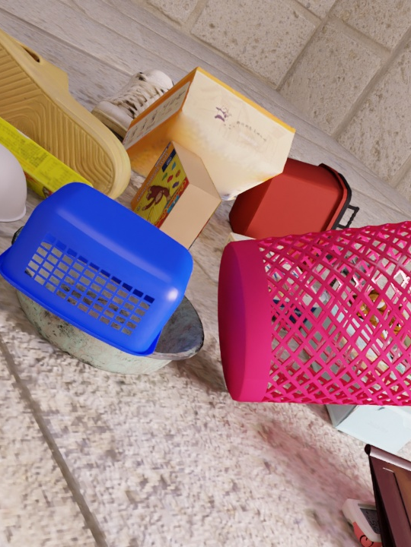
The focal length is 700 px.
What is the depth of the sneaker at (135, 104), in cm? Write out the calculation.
Edge pixels: (159, 70), (106, 126)
Physical span across the view ~ 11.5 cm
Apparent span = sqrt((159 - 106)**2 + (126 - 70)**2) = 77 px
Distance from the camera = focal length * physical span / apparent span = 700 * 11.5 / 77 = 104.5 cm
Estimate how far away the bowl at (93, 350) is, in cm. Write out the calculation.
Edge pixels: (27, 318), (202, 325)
Physical span across the view ~ 13.1 cm
Apparent span = sqrt((202 - 27)**2 + (325 - 318)**2) = 175 px
Distance from the camera = focal length * physical span / apparent span = 700 * 13.1 / 175 = 52.4 cm
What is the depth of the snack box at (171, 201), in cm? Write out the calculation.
Edge pixels: (198, 157), (152, 224)
Physical span across the view ~ 8.8 cm
Apparent span = sqrt((198 - 152)**2 + (224 - 157)**2) = 81 px
Distance from the camera = focal length * physical span / apparent span = 700 * 8.8 / 81 = 76.0 cm
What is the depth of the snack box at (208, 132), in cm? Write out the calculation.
Edge pixels: (157, 99), (278, 174)
Physical span across the view ~ 17.8 cm
Apparent span = sqrt((278 - 157)**2 + (174 - 99)**2) = 142 px
Distance from the camera = focal length * physical span / apparent span = 700 * 17.8 / 142 = 87.7 cm
